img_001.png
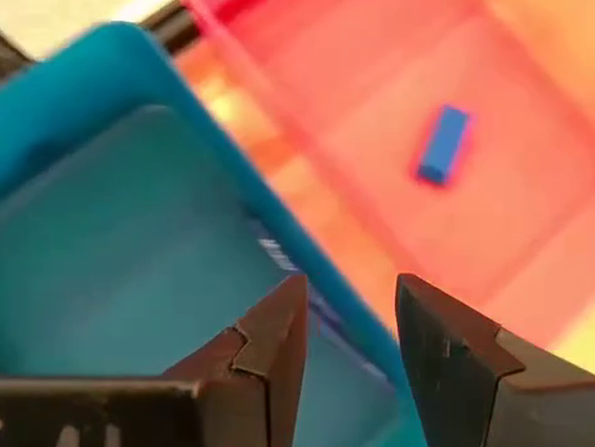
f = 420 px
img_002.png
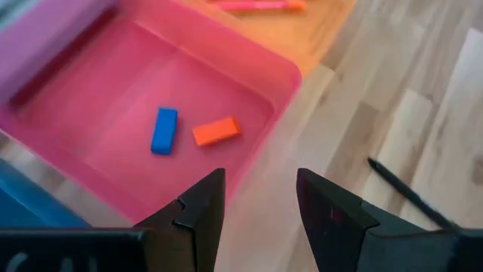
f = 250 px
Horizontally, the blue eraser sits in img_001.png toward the right.
